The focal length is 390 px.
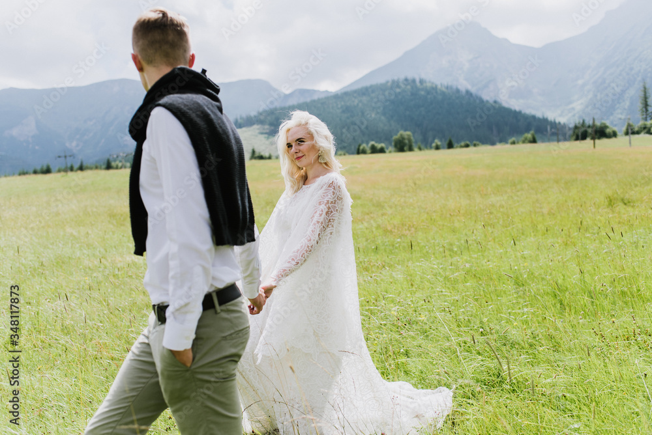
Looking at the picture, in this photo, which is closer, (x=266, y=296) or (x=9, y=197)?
(x=266, y=296)

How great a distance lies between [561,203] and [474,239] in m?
5.09

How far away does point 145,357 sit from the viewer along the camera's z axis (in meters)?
1.74

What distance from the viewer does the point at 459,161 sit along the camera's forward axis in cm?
3872

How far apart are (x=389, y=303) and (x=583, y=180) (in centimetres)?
1683

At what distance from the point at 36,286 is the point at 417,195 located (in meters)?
13.1

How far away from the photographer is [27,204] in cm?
1970

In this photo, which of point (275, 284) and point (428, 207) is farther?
point (428, 207)

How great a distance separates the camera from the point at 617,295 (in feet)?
13.1

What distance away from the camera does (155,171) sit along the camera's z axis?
1.52 meters

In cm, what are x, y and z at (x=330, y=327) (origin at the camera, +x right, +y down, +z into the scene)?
(3, 79, 278)

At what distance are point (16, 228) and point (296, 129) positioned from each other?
12390mm

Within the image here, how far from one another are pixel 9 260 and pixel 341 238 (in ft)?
25.4

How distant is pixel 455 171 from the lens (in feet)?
92.0

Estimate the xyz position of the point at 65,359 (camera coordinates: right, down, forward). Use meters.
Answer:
(-2.49, 1.36, 3.70)

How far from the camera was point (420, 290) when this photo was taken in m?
4.85

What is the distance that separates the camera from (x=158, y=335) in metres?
1.59

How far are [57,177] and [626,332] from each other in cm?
5570

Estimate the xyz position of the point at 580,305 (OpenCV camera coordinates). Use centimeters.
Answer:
(259, 90, 393)

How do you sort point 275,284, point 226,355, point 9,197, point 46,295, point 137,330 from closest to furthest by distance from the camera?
point 226,355, point 275,284, point 137,330, point 46,295, point 9,197

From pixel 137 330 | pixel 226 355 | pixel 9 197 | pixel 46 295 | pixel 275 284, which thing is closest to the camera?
pixel 226 355

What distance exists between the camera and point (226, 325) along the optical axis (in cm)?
164

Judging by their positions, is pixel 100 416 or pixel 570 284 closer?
pixel 100 416
